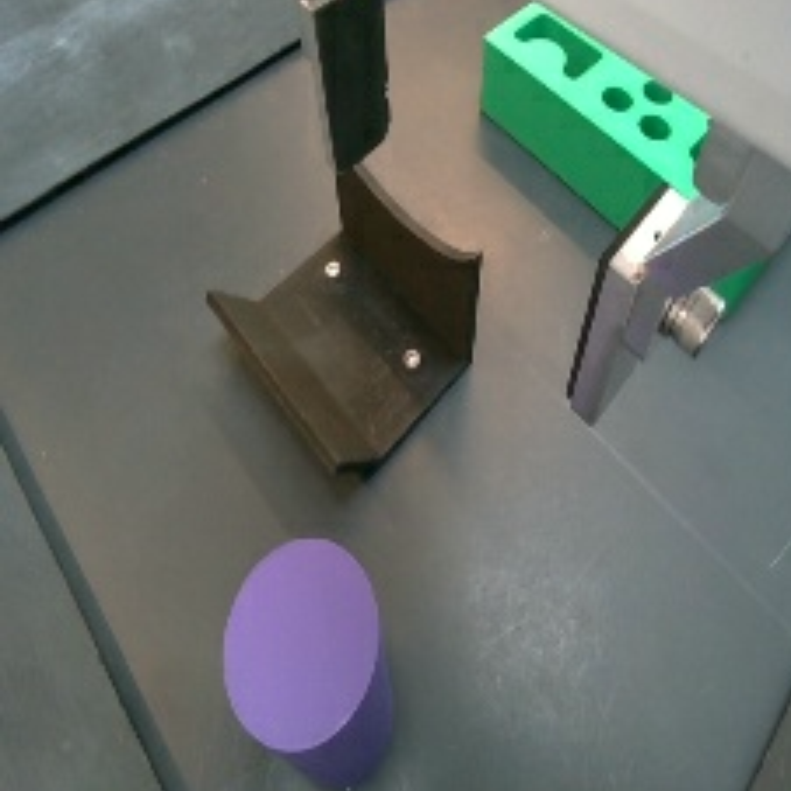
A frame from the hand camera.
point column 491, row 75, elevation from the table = 3.0 centimetres
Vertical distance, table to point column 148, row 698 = 0.0 centimetres
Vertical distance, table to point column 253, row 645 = 10.0 centimetres
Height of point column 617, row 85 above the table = 5.0 centimetres
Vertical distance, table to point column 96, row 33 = 4.9 centimetres
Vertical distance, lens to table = 28.3 centimetres
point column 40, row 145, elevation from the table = 2.3 centimetres
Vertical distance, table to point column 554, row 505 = 0.0 centimetres
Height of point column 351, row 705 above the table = 10.0 centimetres
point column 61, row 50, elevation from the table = 4.9 centimetres
